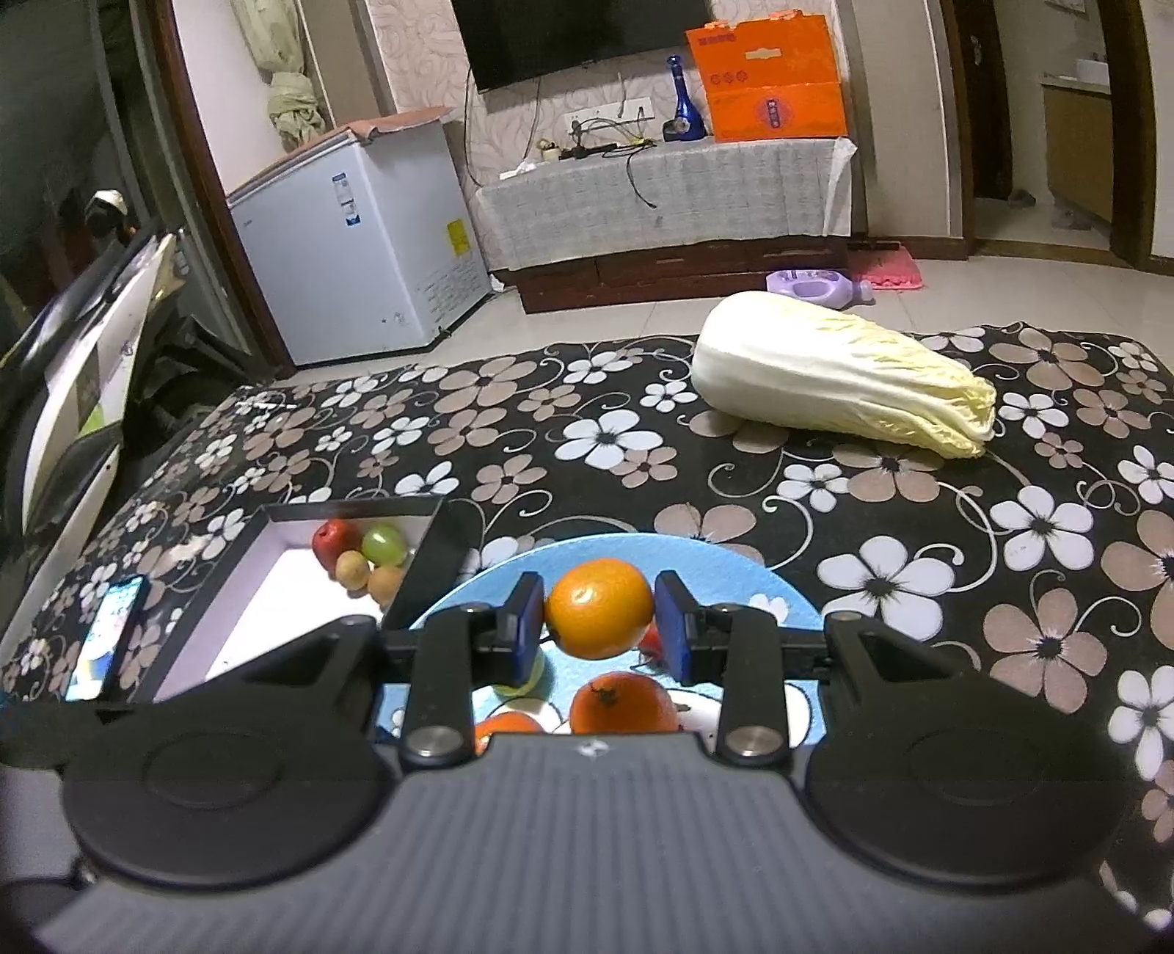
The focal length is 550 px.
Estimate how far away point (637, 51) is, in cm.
156.9
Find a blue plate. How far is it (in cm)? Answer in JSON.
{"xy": [715, 574], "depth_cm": 23.9}
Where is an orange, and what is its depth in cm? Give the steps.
Pixel: (601, 607)
Edges: (553, 633), (648, 585)
Size in pixels = sqrt((648 - 553)**2 + (633 - 585)**2) = 106 px
Physical size ~ 2.7 cm
Distance from the camera = focal length * physical size / size in pixels = 550 * 2.7 / 106 = 14.0 cm
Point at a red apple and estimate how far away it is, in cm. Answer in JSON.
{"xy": [332, 538], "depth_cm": 32.4}
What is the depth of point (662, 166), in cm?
149.1
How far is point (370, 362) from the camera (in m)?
2.020
